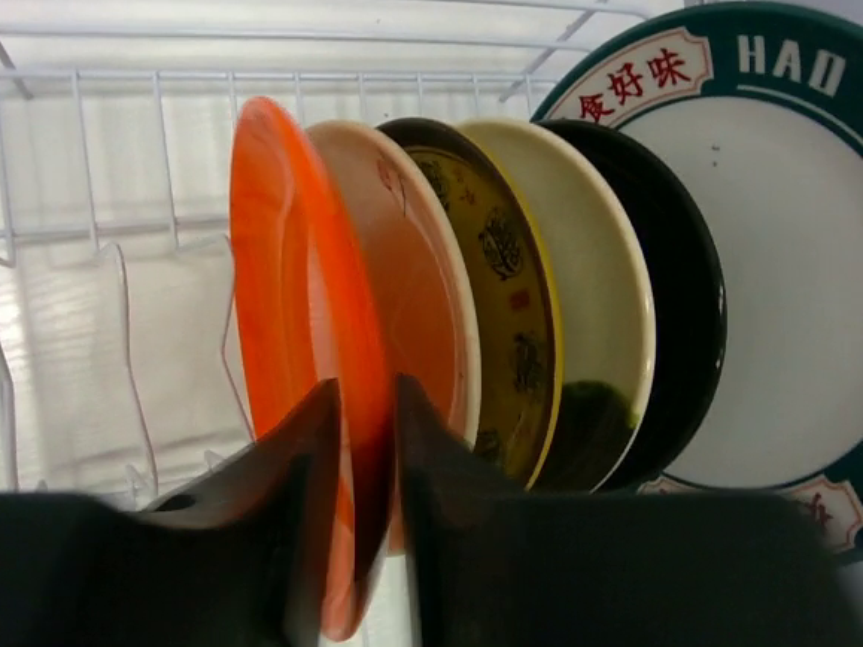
Question: is the dark plate at (675, 242) down or up from the teal-lettered plate at (741, 93) in the frame
Answer: down

Question: hand left of the teal-lettered plate at (741, 93)?
Answer: yep

Question: Is the dark plate at (675, 242) to be moved right or left in the image to line up with the gripper, which stays still?
Answer: left

